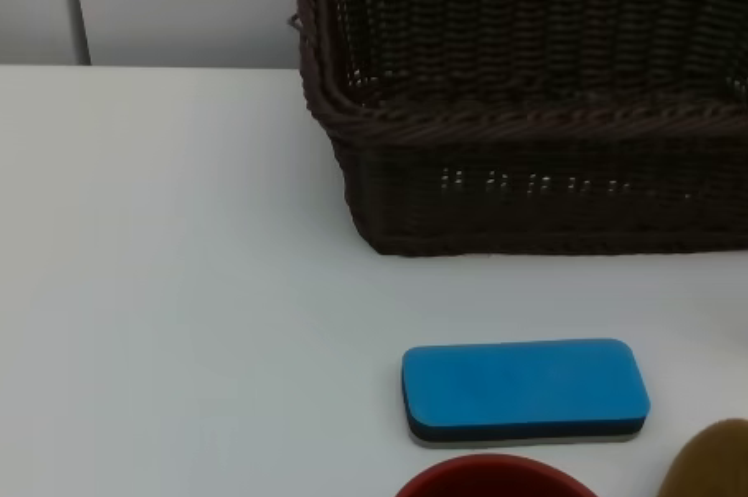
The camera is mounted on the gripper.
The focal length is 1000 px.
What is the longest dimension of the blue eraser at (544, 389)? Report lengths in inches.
4.5
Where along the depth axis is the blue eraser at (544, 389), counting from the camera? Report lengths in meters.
0.479
